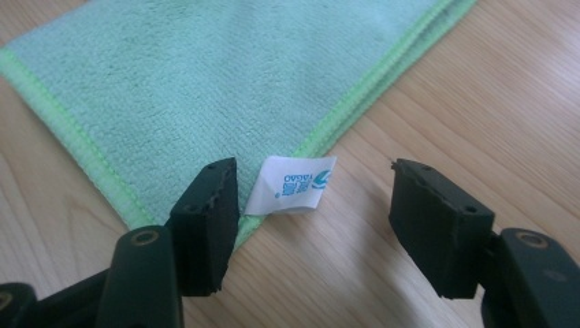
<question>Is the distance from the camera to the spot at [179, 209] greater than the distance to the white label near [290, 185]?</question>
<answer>no</answer>
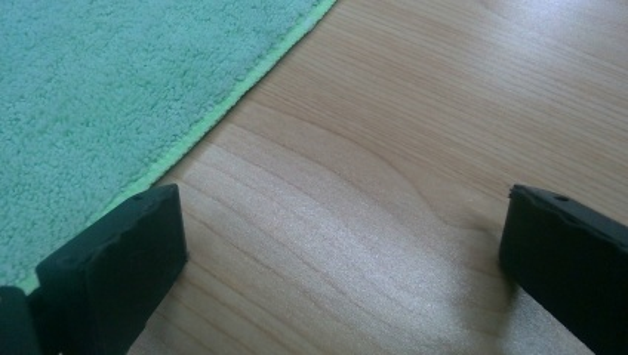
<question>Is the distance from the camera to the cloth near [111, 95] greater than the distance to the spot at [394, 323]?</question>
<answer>yes</answer>
